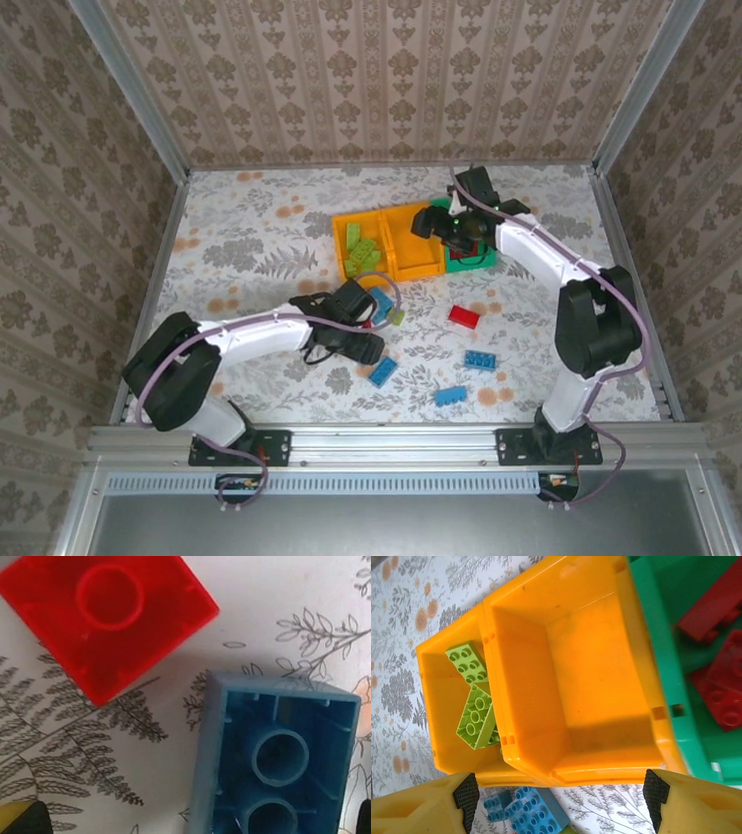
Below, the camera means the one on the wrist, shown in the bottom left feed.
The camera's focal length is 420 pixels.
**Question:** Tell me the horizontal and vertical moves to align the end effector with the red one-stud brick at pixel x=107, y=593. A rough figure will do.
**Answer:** 2 centimetres to the left, 5 centimetres up

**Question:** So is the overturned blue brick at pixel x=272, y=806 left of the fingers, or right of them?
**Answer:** right

